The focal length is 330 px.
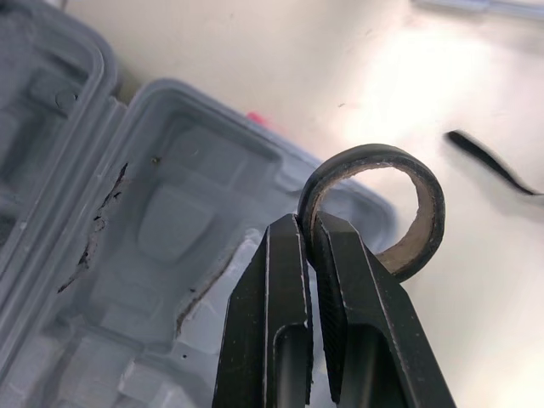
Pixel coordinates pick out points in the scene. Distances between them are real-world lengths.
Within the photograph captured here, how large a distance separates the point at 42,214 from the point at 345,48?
0.146m

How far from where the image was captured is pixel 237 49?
0.150 m

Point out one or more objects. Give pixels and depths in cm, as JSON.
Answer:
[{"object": "black tape roll", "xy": [366, 154], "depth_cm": 8.5}]

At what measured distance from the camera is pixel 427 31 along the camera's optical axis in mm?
158

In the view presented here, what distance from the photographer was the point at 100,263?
14.2 centimetres

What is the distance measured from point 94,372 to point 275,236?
0.136 metres

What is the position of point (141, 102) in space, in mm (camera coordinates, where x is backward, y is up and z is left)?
(-120, 36, 48)

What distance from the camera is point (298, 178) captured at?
0.151 m

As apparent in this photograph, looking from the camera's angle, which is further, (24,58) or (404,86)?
(404,86)

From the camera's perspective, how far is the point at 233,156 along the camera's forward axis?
0.147 m

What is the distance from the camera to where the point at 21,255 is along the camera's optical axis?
0.415ft

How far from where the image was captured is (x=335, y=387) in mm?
64

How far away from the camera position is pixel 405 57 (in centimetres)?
15.9

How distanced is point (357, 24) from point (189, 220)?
0.119 meters

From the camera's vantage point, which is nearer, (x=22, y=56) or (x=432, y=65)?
(x=22, y=56)

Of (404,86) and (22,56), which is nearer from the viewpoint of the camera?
(22,56)

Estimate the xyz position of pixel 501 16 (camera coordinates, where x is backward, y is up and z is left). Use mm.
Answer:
(-159, 89, -109)

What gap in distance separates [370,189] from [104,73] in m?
0.117
